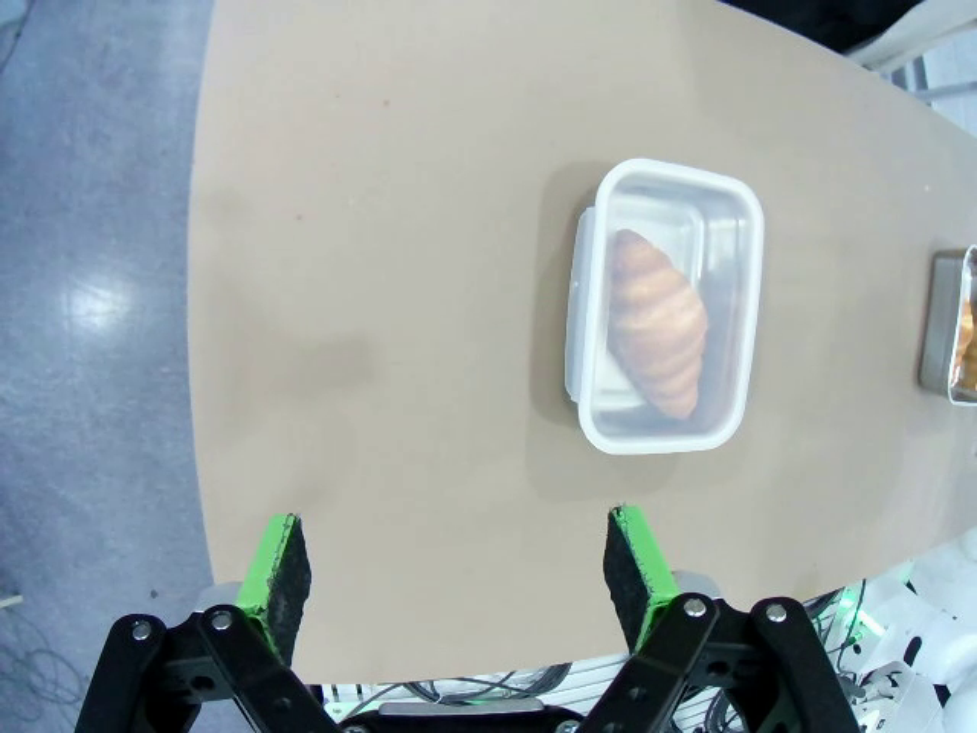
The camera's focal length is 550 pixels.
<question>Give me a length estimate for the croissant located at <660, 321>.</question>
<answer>That's around 12.2 cm.</answer>
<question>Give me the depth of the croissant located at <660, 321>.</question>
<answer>I'd say 41.4 cm.</answer>
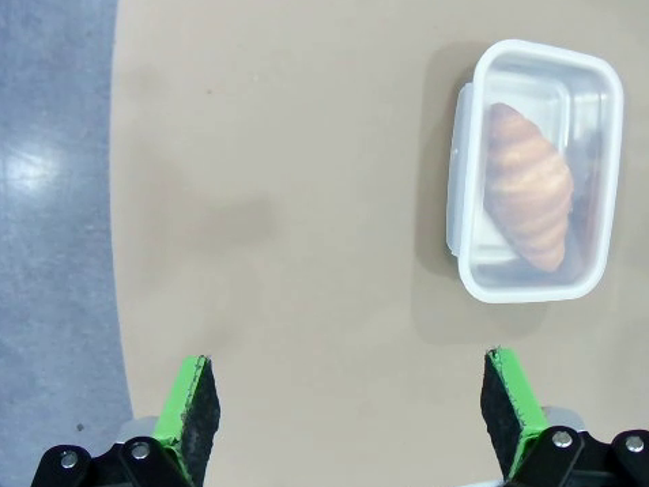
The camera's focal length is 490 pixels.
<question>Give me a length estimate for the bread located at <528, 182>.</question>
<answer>That's around 12.2 cm.</answer>
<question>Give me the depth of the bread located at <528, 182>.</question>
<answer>I'd say 41.4 cm.</answer>
